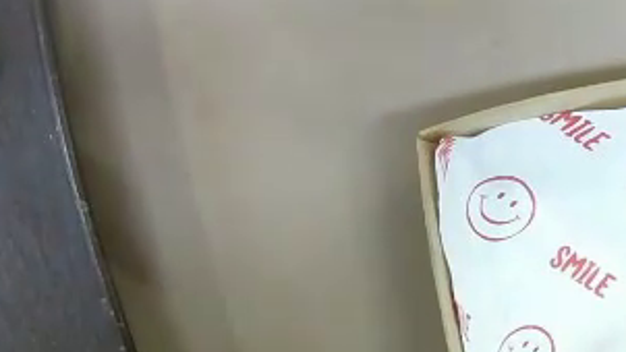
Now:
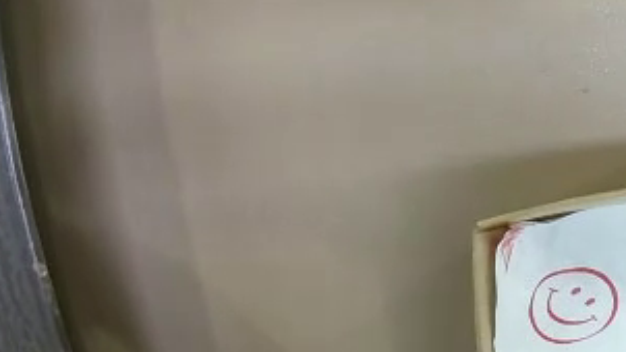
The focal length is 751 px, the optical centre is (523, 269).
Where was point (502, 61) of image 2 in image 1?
[429, 25]
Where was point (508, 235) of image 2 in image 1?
[443, 144]
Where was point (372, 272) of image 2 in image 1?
[340, 198]
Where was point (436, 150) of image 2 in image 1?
[384, 97]
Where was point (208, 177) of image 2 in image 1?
[206, 134]
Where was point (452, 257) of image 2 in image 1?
[403, 181]
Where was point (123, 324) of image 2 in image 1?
[138, 265]
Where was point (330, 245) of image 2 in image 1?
[306, 180]
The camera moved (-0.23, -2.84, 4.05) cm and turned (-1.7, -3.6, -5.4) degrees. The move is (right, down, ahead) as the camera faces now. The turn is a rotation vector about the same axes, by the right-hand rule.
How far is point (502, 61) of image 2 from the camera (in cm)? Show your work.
Match in image 1: (429, 25)
Lens distortion: too large to triangulate
Depth by eye ≈ 14.1 cm
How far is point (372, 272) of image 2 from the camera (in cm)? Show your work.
Match in image 1: (340, 198)
Lens distortion: small
Without the rotation = (340, 198) rotated by (1.7, 3.6, 5.4) degrees = (397, 162)
Disparity in y = 162 - 272 = -110 px
Pixels from centre = 162 - 269 = -107 px
Depth = (focal length · move down - pixels from centre · move ahead) / disparity = (751 · (-2.84) - (-107) · 4.05) / (-110) = (-2132.84 - (-433.35)) / (-110) = -1699.49 / (-110) = 15.4 cm
